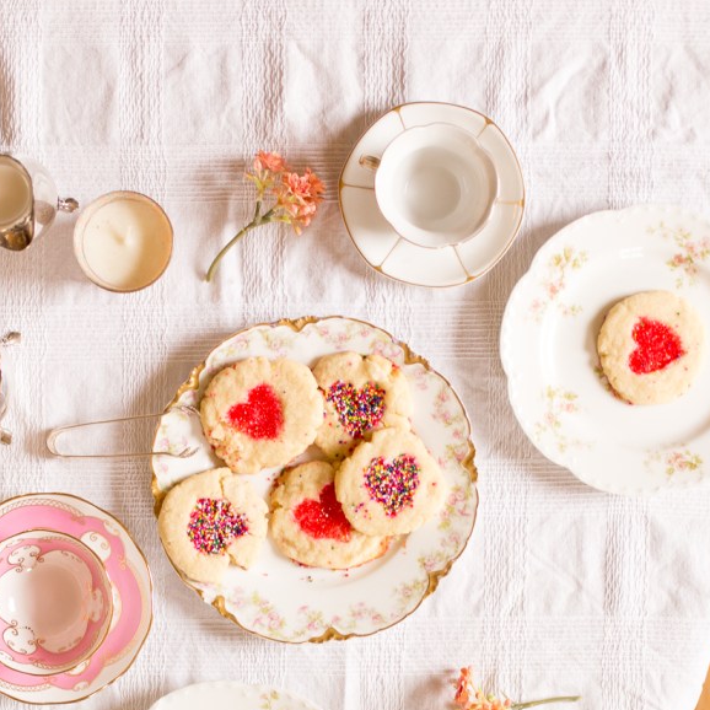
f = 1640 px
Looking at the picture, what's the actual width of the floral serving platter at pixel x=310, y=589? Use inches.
9.1 inches
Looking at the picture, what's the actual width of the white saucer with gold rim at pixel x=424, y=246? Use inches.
5.3 inches
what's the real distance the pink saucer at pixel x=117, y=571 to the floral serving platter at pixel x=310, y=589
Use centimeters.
14.1 centimeters
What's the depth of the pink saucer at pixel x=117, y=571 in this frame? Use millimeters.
1187 millimeters
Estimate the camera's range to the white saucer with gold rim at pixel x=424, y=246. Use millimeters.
1167 millimeters
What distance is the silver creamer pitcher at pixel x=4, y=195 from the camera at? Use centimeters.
115.7 centimeters
